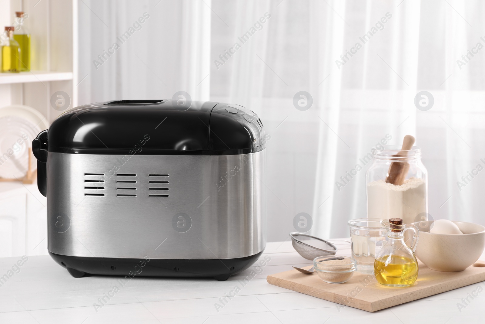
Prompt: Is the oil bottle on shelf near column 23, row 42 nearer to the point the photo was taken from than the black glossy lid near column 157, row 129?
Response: No.

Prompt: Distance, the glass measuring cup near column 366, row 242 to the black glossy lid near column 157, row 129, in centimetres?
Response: 38.9 cm.

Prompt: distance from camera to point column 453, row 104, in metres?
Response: 2.157 m.

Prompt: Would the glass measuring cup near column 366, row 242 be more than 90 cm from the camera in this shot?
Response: Yes.

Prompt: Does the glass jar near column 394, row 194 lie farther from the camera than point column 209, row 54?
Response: No.

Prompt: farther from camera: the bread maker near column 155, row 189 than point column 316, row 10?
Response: No.

